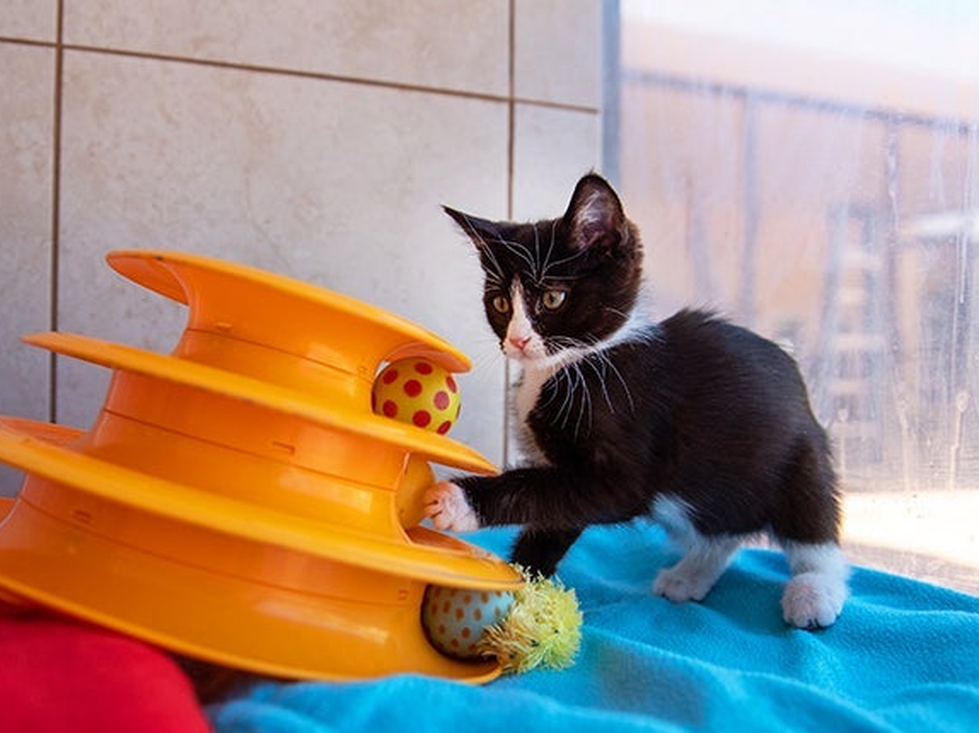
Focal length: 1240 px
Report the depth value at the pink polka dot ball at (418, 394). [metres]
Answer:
around 0.49 m
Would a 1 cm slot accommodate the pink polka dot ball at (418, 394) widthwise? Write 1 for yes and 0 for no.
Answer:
0
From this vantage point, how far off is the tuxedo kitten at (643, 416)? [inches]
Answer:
around 21 in
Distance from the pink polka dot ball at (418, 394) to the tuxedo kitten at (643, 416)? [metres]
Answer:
around 0.11 m
